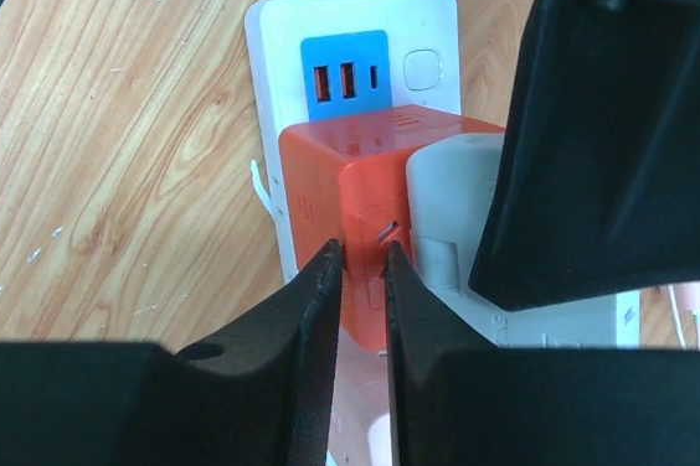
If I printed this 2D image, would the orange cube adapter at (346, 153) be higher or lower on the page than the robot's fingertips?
higher

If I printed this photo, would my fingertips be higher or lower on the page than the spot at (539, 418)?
higher

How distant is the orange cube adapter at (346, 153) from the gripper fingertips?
28 millimetres

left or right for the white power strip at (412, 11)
right

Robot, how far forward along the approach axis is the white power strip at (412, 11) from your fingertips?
91 millimetres

